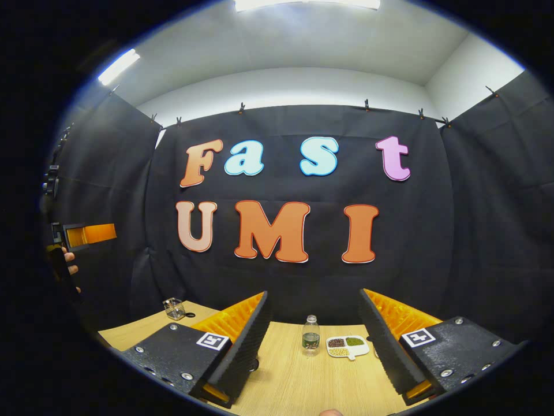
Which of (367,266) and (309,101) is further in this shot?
(309,101)

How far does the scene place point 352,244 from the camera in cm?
72.1

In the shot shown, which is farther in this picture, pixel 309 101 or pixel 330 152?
pixel 309 101

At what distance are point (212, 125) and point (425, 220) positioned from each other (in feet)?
4.320

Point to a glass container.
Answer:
(173, 308)

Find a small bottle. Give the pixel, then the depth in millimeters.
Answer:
(310, 335), 412 millimeters

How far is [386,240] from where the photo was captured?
0.686m

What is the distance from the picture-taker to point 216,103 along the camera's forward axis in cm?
124.7

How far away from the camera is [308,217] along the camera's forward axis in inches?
30.63

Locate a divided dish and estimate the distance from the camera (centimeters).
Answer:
(348, 345), 43.0 centimeters

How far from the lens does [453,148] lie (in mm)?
610

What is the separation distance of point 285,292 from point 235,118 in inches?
42.86

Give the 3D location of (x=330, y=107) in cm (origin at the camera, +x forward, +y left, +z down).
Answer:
(87.4, -27.5, -65.5)

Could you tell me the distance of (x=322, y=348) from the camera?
1.480ft

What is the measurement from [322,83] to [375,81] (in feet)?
1.642

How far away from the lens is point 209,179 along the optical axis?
0.902 metres

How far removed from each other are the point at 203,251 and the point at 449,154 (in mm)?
1457

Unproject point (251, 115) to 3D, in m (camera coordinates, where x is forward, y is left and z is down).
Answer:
(0.946, 0.171, -0.609)

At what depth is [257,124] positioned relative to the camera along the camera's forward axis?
92.3cm

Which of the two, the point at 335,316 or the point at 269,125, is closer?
the point at 335,316
